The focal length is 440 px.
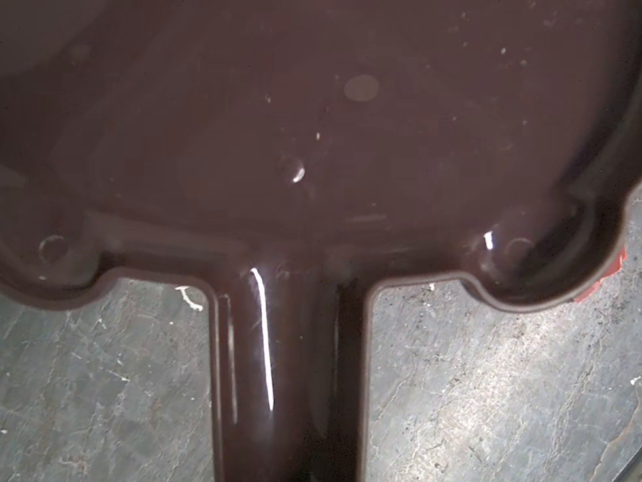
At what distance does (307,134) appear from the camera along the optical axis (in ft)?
0.28

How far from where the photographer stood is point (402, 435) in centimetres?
32.7

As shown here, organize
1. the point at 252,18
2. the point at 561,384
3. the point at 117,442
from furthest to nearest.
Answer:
the point at 561,384 > the point at 117,442 > the point at 252,18

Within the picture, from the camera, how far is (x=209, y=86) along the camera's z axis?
0.08 metres

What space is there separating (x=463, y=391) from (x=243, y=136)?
0.994ft

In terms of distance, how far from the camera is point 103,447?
31.4 centimetres

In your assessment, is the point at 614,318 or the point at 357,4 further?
the point at 614,318

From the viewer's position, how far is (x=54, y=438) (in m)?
0.31

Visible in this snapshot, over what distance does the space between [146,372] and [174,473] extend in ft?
0.24

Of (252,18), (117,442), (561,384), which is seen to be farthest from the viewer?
(561,384)

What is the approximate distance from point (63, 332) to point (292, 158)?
31.5 centimetres

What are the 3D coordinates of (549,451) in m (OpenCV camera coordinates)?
(0.170, 0.148, 0.331)

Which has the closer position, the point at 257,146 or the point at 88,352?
the point at 257,146

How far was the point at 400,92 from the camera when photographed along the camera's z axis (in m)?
0.09

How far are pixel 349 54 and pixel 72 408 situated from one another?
33.8 cm

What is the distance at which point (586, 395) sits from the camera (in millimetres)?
337

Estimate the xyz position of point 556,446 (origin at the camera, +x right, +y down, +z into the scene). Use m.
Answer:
(0.175, 0.145, 0.332)

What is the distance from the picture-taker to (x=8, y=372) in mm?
316

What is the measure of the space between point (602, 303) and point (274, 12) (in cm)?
35.2

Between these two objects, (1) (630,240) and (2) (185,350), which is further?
(1) (630,240)

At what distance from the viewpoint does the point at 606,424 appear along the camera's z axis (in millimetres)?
335

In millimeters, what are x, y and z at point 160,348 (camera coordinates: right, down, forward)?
(-125, 77, 324)

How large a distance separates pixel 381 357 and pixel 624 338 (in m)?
0.18
